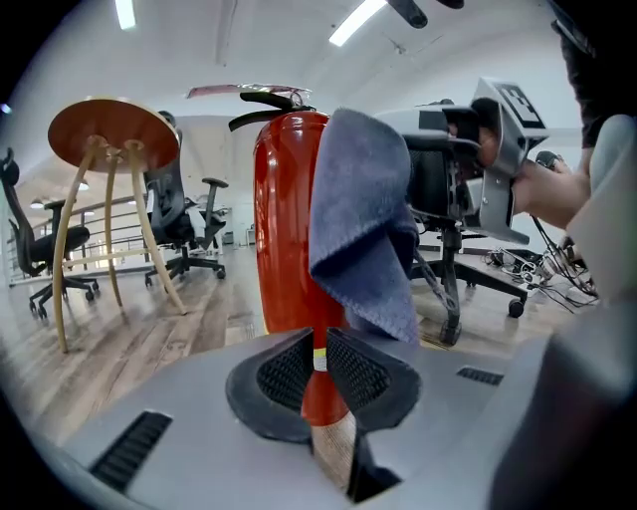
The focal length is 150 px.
Prompt: Range to the surface at (274, 246)? A rough figure will do.
Response: about 13 centimetres

Prompt: I'm trying to figure out if the surface at (261, 188) or the surface at (453, 315) is closer to the camera. Which?
Response: the surface at (261, 188)

Prompt: So which is further, the surface at (294, 183) or the surface at (227, 273)?
Response: the surface at (227, 273)

Prompt: which of the surface at (294, 205) and the surface at (223, 295) does the camera see from farther away
Response: the surface at (223, 295)

Prompt: Distance of the surface at (274, 246) relative to the surface at (294, 205)? A rough figure will do.
Response: about 4 centimetres

Prompt: How far apart are the surface at (261, 188) and the surface at (453, 315) in real space, point to point? A rough figure will do.
Response: about 47 centimetres

Prompt: Not the pixel distance, the real one: how far is the surface at (294, 183) from the surface at (227, 273)? A rough figure will do.
Response: about 131 centimetres

